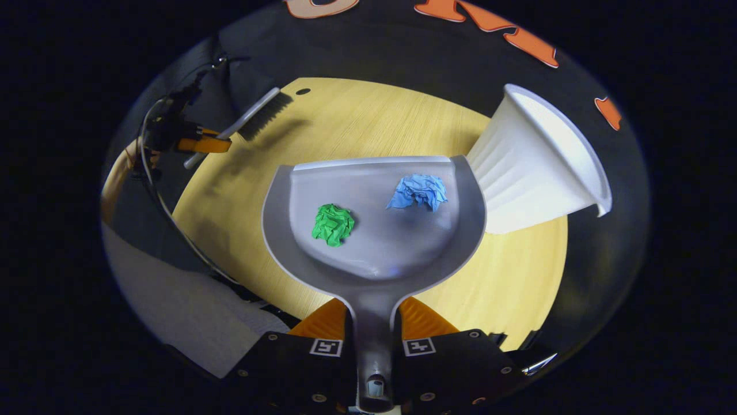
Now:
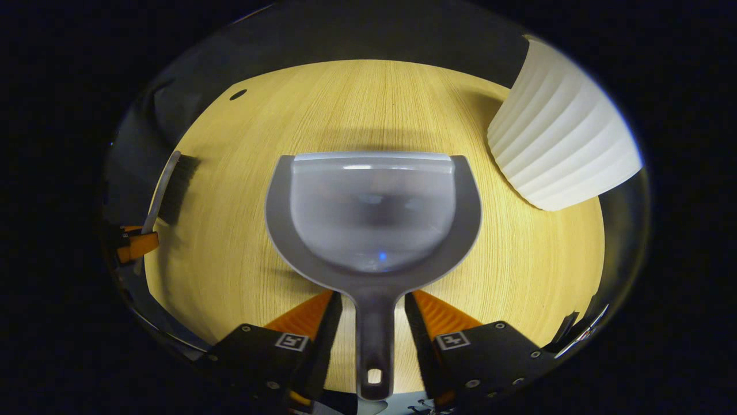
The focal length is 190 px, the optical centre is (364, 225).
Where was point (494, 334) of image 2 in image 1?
on the gripper
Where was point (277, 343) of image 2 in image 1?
on the gripper
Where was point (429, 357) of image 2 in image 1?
on the gripper
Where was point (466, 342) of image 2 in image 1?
on the gripper
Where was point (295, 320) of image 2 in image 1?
on the gripper
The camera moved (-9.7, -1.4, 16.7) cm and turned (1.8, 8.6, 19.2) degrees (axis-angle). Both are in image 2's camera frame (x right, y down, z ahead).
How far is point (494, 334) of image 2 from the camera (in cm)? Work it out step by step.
Match in image 1: it moves with the camera, so can't triangulate
Estimated depth ≈ 5.7 cm
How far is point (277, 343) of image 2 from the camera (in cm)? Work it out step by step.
Match in image 1: it moves with the camera, so can't triangulate
Estimated depth ≈ 6.0 cm
